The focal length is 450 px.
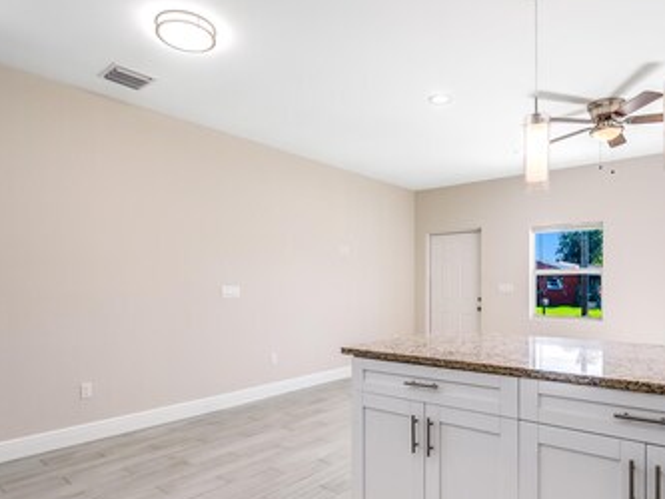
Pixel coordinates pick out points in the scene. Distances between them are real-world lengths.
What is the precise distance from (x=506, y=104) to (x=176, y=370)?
3.70 m

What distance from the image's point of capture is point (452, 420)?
1.72 metres

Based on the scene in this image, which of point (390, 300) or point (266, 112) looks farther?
point (390, 300)

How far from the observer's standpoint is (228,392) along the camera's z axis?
4510mm

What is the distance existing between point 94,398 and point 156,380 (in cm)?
48

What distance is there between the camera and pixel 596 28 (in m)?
2.52

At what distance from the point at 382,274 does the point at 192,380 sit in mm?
3063

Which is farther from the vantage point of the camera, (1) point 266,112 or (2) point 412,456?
(1) point 266,112

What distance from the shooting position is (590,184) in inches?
204

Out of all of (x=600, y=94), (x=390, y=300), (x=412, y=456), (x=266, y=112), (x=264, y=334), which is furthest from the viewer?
(x=390, y=300)

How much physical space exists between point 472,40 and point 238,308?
128 inches

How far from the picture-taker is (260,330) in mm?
4839

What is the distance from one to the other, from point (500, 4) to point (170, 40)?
193 centimetres

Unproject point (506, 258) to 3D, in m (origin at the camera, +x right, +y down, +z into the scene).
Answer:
(2.44, 0.14, 5.92)

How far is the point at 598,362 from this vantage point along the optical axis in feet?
5.25

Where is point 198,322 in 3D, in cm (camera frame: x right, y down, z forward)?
(-122, 71, 434)

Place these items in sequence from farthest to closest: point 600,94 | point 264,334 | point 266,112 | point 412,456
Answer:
point 264,334 → point 266,112 → point 600,94 → point 412,456

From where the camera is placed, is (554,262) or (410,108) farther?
(554,262)

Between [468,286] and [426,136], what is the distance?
2.69 m

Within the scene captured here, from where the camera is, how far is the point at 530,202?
5698 millimetres

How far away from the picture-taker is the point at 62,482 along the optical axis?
288cm

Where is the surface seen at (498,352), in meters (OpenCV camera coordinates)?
(0.75, 0.46, 1.88)

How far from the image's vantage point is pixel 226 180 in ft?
15.3
